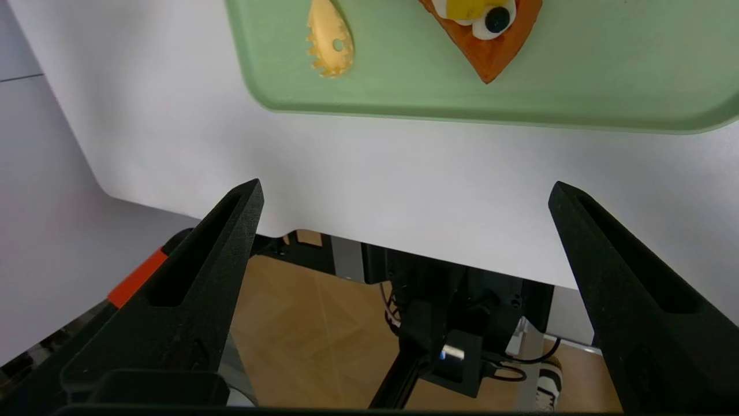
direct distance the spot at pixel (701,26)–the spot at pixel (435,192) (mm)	200
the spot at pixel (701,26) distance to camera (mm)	204
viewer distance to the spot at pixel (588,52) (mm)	233
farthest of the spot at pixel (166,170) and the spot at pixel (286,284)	spot at pixel (286,284)
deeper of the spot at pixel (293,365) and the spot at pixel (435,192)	spot at pixel (293,365)
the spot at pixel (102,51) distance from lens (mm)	473
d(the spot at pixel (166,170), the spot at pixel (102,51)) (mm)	166
